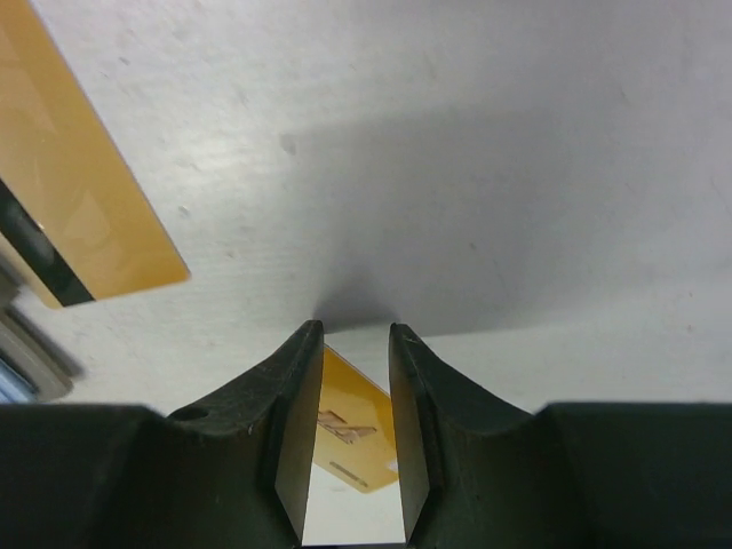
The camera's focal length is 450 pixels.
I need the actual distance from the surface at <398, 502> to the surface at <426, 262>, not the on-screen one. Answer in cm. Around 13.9 cm
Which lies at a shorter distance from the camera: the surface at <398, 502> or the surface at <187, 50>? The surface at <187, 50>
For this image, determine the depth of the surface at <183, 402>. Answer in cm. Around 17.6 cm
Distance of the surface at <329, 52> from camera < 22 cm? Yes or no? Yes
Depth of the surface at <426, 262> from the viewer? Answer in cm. Around 13.5 cm
